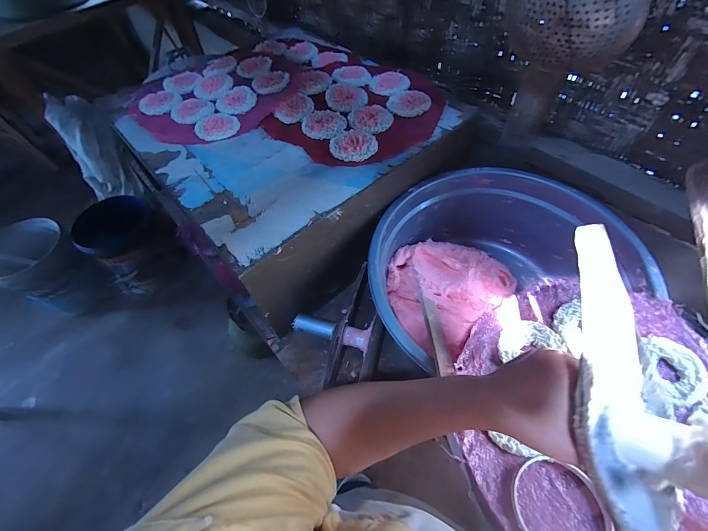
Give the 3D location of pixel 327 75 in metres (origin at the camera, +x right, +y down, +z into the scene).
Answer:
(-0.054, -0.390, 0.660)

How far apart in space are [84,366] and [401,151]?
170.0 centimetres

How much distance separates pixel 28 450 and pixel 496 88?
211.0 cm

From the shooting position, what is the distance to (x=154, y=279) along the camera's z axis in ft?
4.98

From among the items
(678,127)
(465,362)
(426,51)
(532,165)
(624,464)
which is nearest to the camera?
(624,464)

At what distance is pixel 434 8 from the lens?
73.6cm

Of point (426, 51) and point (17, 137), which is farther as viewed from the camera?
point (17, 137)

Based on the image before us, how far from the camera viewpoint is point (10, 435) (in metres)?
1.29

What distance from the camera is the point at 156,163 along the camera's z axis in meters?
0.55

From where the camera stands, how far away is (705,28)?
0.47 m

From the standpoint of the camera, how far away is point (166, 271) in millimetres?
1487

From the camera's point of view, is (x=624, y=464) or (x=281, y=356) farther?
(x=281, y=356)

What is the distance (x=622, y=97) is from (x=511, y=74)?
0.22 meters

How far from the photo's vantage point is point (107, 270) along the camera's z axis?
1.38 m

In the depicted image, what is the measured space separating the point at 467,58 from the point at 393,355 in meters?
0.70

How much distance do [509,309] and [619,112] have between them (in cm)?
48.2

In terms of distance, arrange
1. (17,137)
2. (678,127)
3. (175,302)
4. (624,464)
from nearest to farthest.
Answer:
(624,464)
(678,127)
(175,302)
(17,137)

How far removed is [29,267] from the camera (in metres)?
1.33

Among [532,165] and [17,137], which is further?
[17,137]

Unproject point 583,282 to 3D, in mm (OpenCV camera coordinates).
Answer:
(158, 12, 222)

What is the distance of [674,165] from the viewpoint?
0.59 m

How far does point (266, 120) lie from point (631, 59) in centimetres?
64.6

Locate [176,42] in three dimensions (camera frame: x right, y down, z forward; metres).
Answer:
(-0.785, -0.986, 1.422)
